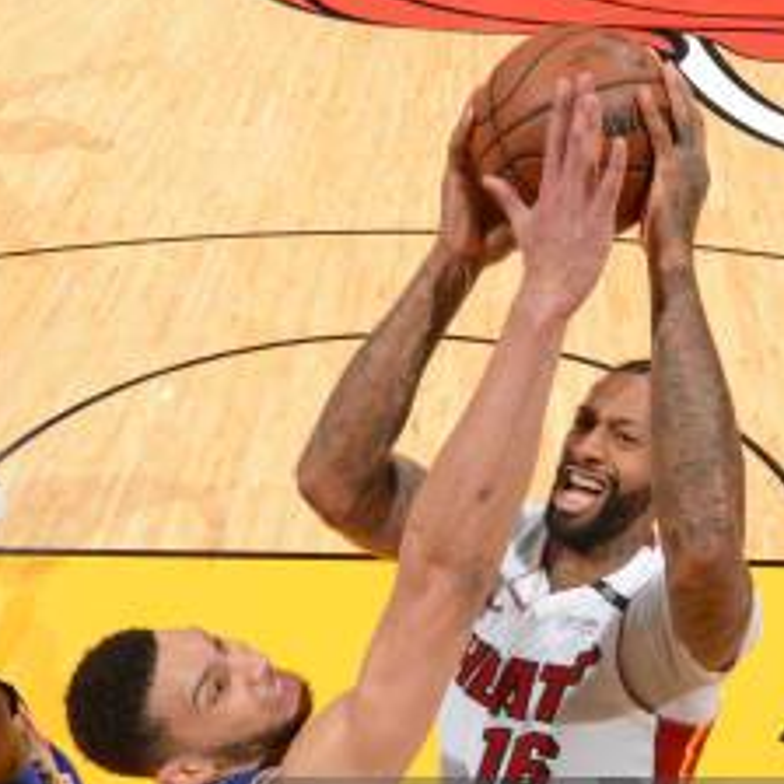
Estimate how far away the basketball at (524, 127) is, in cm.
199.1
